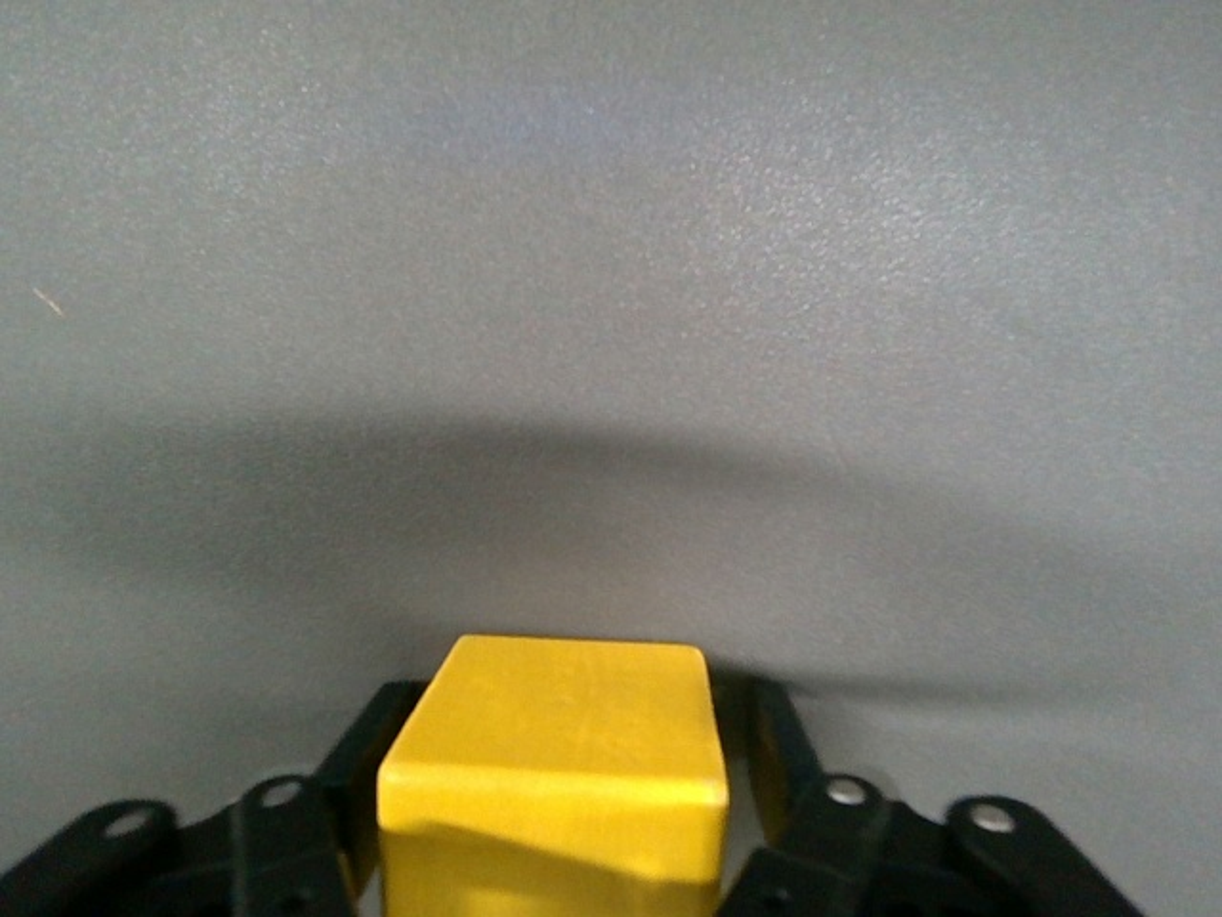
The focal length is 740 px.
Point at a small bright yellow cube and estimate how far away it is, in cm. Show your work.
Pixel: (554, 765)
Opposite edges: (379, 776), (726, 776)
Size in pixels = 726 - 379 = 347 px
Actual size ≈ 4.9 cm
Depth = focal length * actual size / size in pixels = 740 * 4.9 / 347 = 10.4 cm
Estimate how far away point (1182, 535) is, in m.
0.145
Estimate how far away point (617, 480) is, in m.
0.144
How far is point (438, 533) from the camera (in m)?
0.145
